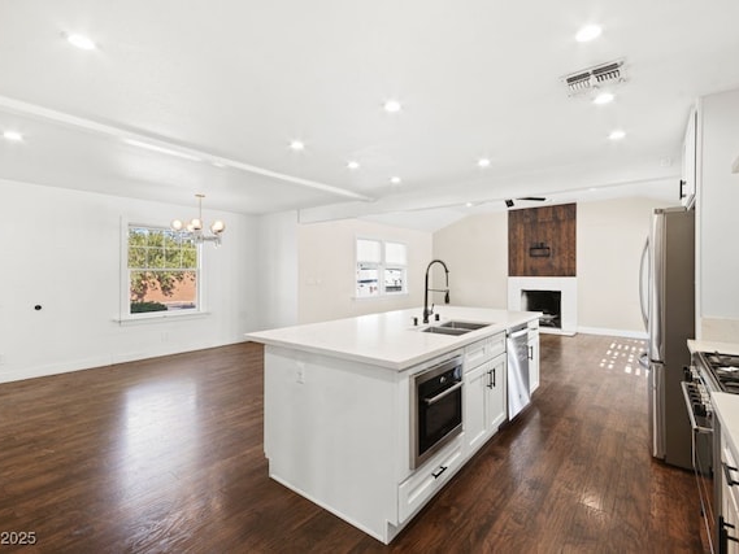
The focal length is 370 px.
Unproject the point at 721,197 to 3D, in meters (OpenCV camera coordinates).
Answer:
(2.17, -0.49, 2.24)

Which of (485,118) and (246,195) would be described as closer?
(485,118)

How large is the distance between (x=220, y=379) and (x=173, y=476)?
232cm

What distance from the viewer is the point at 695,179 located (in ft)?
7.94

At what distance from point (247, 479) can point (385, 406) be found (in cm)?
124

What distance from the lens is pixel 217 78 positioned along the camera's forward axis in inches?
89.8

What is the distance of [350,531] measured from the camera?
1937mm

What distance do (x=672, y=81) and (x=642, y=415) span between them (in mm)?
2838

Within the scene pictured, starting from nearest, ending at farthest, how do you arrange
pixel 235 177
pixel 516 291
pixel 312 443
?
1. pixel 312 443
2. pixel 235 177
3. pixel 516 291

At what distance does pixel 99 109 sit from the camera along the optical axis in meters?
2.65

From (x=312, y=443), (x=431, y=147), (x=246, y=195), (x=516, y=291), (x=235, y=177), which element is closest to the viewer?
(x=312, y=443)

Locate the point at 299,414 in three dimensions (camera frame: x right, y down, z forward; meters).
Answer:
(-0.42, 0.83, 2.26)

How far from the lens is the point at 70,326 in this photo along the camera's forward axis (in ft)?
16.9

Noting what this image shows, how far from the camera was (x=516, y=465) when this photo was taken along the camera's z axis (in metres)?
2.59

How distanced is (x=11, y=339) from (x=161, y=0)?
5.07 meters

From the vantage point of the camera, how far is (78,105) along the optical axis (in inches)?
102

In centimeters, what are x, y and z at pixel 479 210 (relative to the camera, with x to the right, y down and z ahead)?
(275, -165, 918)

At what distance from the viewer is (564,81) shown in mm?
2271

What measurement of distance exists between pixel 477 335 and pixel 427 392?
2.40 ft

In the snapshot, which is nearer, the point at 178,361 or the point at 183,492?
the point at 183,492

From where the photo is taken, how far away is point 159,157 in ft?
12.2

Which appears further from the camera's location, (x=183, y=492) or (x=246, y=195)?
(x=246, y=195)

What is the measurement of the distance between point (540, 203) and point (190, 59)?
7.13m
